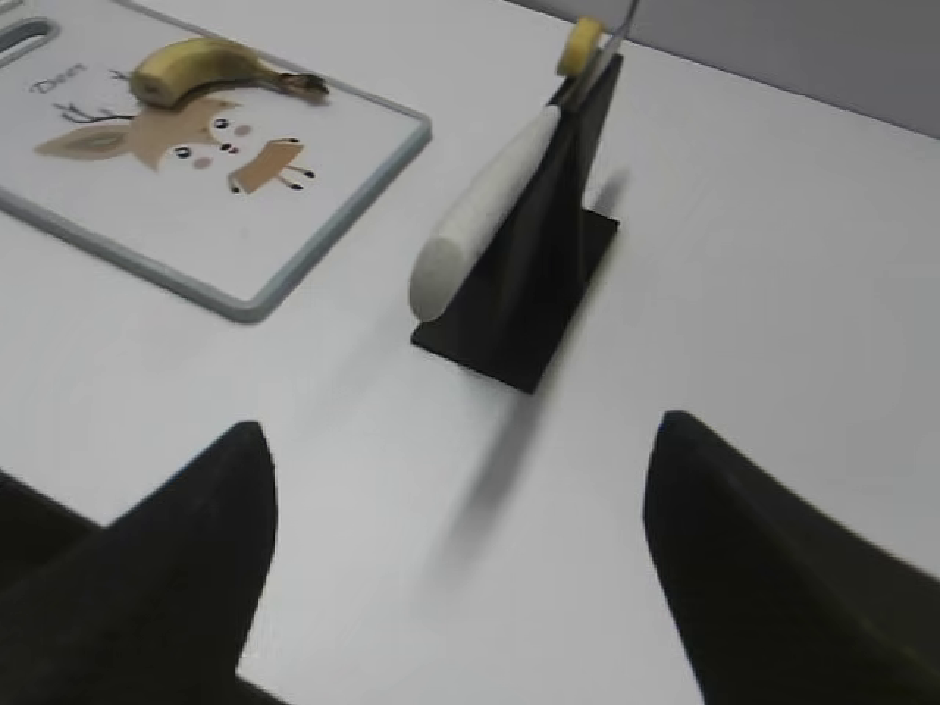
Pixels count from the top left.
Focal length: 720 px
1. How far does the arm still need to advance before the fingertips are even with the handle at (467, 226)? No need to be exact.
16 centimeters
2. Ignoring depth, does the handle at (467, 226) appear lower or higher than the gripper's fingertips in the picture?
higher
